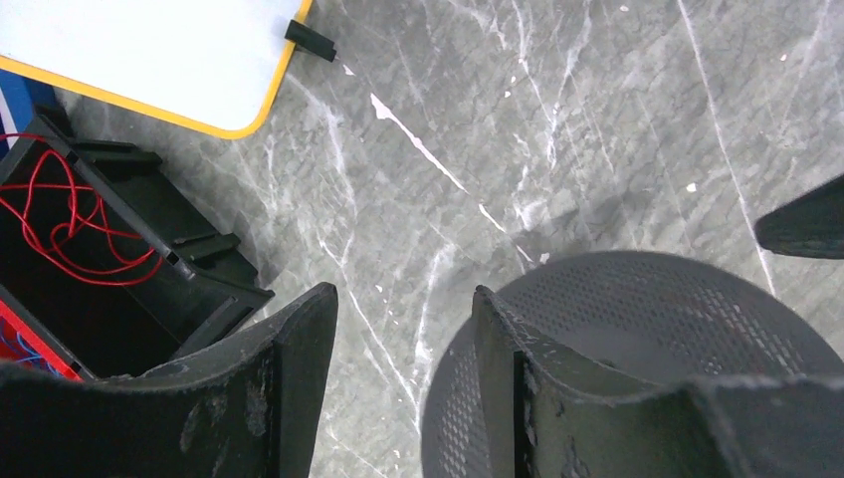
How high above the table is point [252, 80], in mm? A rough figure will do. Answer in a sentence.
It's 38 mm up.
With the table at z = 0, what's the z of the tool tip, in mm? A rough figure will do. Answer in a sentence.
The tips are 181 mm up.
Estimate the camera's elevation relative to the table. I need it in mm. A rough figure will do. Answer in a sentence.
It's 324 mm up.
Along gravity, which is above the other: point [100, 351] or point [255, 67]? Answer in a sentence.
Point [100, 351] is higher.
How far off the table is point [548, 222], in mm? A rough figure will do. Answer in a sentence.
Its height is 0 mm.
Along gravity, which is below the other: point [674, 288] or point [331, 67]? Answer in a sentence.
Point [331, 67] is lower.
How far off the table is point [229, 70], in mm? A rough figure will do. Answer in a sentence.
It's 51 mm up.
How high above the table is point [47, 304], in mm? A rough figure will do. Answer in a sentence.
Its height is 67 mm.
